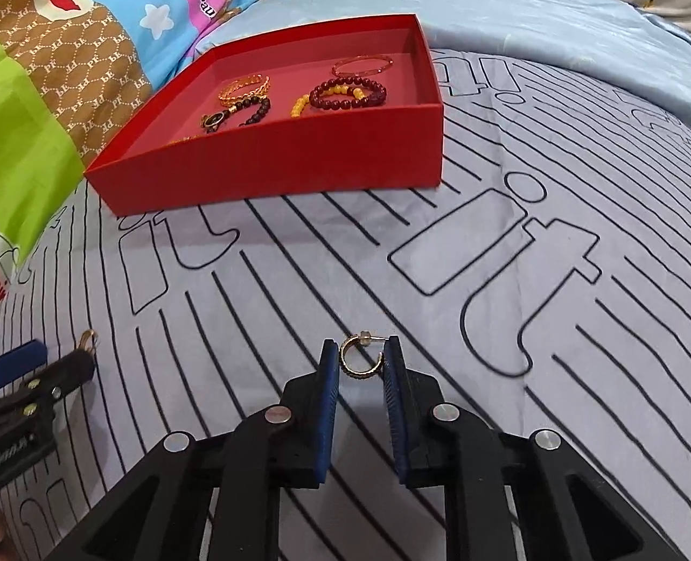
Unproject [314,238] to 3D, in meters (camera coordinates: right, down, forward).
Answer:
(-0.015, -0.021, 0.166)

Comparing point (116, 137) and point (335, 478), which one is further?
point (116, 137)

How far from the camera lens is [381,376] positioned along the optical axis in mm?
124

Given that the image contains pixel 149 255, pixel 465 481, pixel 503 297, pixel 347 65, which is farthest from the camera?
pixel 347 65

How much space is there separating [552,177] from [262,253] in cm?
17.3

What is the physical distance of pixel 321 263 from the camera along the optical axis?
15.8cm

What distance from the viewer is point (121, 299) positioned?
6.69 inches

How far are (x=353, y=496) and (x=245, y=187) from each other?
16.5 cm

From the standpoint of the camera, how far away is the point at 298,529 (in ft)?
0.313

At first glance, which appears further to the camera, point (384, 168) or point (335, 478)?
point (384, 168)

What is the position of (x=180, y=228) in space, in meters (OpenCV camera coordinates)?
(-0.105, -0.032, 0.192)

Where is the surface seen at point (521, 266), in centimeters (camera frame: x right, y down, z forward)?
(8.0, -0.6, 13.7)

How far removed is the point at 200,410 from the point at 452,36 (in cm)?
40.1

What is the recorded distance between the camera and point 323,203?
0.587ft

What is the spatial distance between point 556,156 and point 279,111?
0.218 metres

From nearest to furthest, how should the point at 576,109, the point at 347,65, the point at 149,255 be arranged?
1. the point at 149,255
2. the point at 576,109
3. the point at 347,65

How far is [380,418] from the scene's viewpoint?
11.5cm

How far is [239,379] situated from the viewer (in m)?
0.133

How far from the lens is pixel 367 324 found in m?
0.137

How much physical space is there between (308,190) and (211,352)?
0.101 meters

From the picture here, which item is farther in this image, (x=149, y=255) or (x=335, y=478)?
(x=149, y=255)

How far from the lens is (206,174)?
0.174 m

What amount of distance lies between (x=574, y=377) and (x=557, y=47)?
1.161 feet
